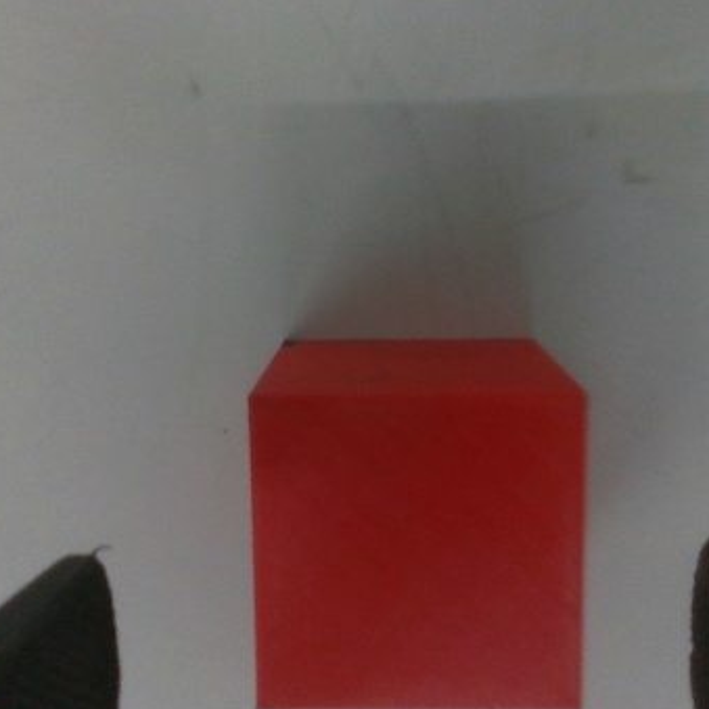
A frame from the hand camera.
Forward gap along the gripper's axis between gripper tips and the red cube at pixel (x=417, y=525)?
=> Approx. 0.9 centimetres.
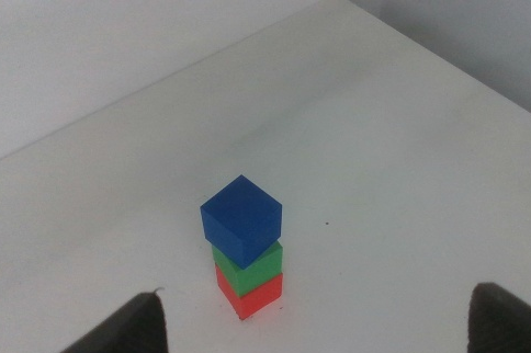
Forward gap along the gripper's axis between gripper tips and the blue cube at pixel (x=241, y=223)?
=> Approx. 27.7 centimetres.
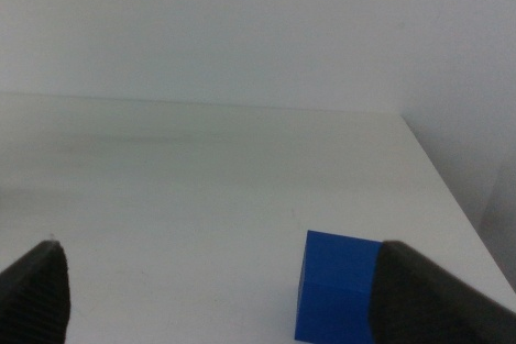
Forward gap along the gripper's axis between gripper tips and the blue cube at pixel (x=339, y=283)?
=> Approx. 13.6 centimetres.
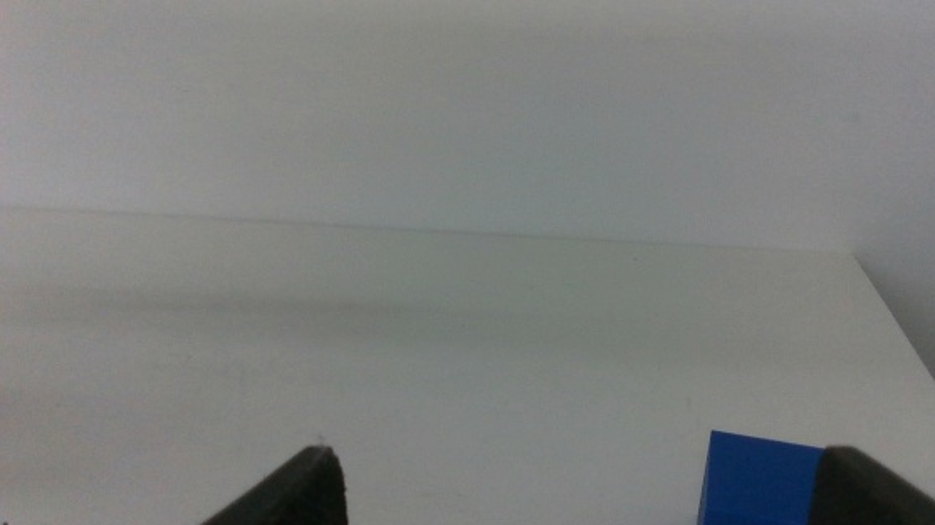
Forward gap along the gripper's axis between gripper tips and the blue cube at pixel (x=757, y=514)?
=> Approx. 13.5 centimetres.
